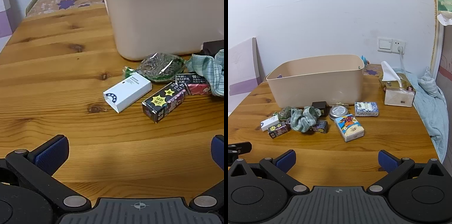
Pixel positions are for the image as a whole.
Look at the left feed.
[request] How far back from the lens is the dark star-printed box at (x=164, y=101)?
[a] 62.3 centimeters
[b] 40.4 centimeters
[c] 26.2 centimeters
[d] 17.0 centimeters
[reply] c
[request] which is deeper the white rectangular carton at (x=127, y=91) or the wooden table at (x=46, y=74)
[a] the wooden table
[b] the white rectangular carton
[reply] a
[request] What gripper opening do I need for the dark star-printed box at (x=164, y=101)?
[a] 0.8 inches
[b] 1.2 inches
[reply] b
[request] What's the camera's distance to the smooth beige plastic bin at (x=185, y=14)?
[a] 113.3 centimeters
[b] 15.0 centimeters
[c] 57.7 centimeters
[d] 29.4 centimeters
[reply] d
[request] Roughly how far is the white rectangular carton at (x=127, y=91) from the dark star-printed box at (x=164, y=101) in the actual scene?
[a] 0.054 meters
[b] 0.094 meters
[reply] a
